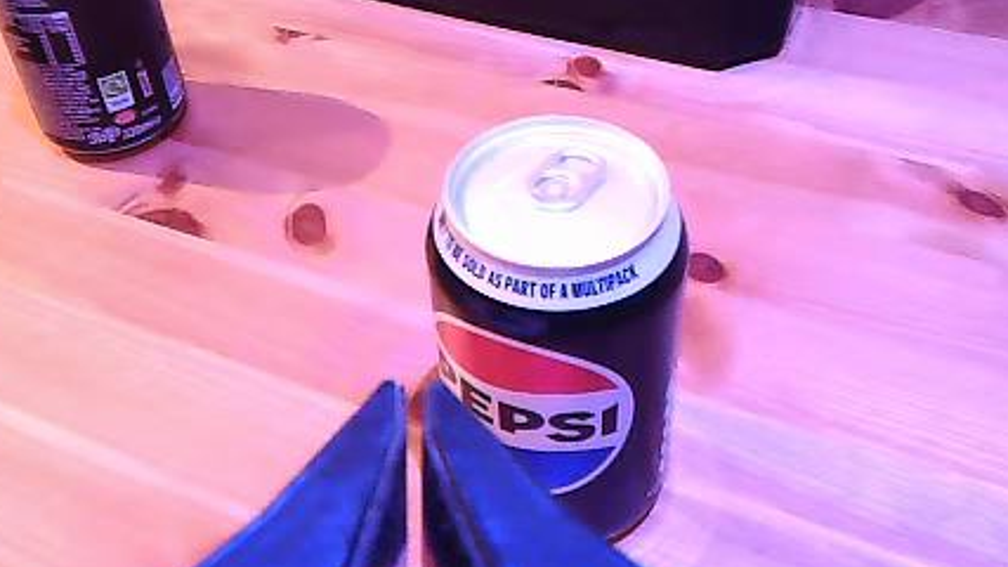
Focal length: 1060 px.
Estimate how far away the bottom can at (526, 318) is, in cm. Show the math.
Physical span ≈ 5.8 cm
Endpoints: (434, 309), (676, 335)
Apparent span = √((676 - 434)² + (335 - 309)²) = 243 px
Depth = focal length × physical span / apparent span = 1060 × 5.8 / 243 = 25.3 cm
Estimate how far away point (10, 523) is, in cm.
33.6
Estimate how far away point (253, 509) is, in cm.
33.0
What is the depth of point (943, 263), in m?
0.375
